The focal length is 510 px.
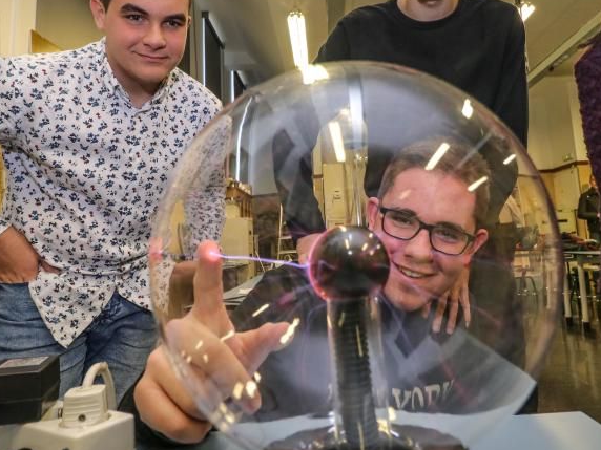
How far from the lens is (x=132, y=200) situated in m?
1.12

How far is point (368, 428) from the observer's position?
1.15 feet

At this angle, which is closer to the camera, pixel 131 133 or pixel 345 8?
pixel 131 133

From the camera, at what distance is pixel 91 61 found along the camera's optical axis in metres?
1.15

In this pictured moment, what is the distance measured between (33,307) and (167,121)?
48cm

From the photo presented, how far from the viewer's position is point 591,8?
16.3 ft

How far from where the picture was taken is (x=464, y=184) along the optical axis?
384mm

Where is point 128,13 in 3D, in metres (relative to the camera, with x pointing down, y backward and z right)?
(-0.47, -1.12, -0.37)

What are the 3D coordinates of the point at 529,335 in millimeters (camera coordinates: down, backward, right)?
(87, -407, 182)

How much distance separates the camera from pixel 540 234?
418 mm

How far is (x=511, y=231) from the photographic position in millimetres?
398

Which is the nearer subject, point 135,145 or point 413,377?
point 413,377

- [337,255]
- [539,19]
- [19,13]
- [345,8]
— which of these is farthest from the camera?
[539,19]

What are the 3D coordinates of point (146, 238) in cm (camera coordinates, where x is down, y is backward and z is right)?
(3, -118, -34)

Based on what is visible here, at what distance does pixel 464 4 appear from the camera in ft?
3.16

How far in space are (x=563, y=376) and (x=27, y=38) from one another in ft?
10.8

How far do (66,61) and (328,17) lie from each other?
3.73 meters

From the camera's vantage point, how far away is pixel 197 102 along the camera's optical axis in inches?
47.9

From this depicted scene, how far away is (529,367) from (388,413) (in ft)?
0.40

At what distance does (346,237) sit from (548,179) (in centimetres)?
822

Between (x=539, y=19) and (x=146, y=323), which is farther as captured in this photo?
(x=539, y=19)

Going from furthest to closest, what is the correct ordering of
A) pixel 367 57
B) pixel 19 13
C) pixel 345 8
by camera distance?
1. pixel 345 8
2. pixel 19 13
3. pixel 367 57

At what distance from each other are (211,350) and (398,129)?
21 cm
